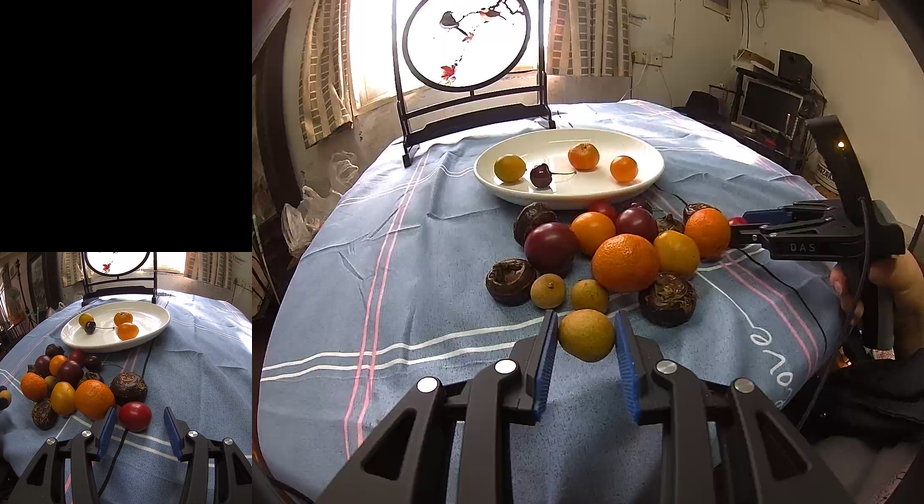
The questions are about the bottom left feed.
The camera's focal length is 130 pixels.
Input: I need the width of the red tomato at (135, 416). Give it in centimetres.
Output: approx. 3.3 cm
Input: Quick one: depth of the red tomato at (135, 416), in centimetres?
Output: approx. 11.1 cm
